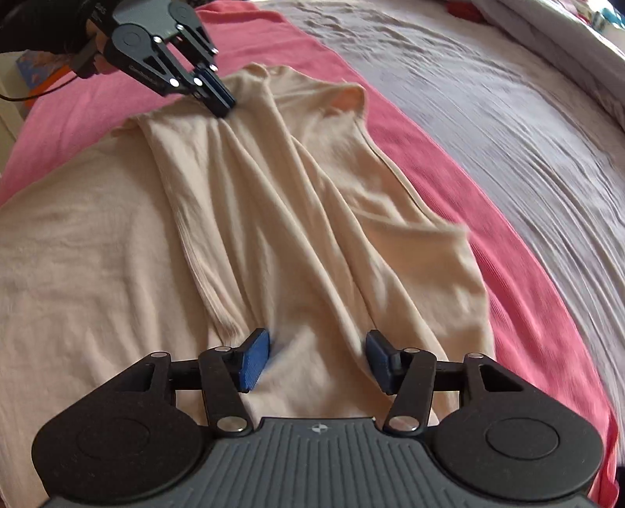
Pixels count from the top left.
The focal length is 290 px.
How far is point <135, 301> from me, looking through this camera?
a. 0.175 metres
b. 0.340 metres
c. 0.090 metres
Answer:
a
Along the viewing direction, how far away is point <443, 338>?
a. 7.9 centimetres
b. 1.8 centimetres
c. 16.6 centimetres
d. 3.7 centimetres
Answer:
c
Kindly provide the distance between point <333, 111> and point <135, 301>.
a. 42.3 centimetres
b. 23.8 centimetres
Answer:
b
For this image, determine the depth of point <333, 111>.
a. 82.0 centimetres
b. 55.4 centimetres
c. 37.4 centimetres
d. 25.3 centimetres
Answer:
d
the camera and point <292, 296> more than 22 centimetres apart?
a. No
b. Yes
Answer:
a
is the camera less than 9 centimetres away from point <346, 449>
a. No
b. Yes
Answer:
b
